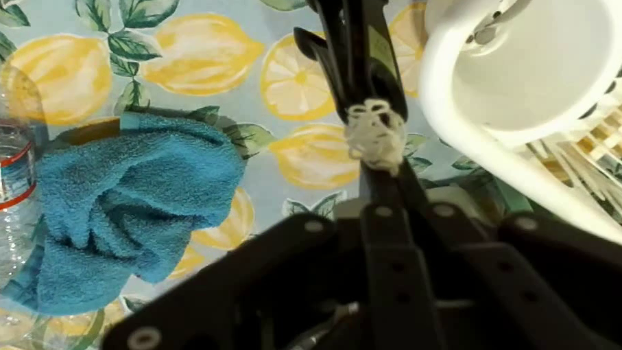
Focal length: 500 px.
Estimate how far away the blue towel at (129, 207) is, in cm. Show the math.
Real size ≈ 15.8 cm
Edge pixels: (103, 305), (154, 115)
Size in pixels = √((154 - 103)² + (305 - 115)²) = 197 px
Depth = focal length × real size / size in pixels = 500 × 15.8 / 197 = 40.1 cm
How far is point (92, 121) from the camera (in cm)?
39.5
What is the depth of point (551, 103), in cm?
32.5
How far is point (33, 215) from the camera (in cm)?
38.7
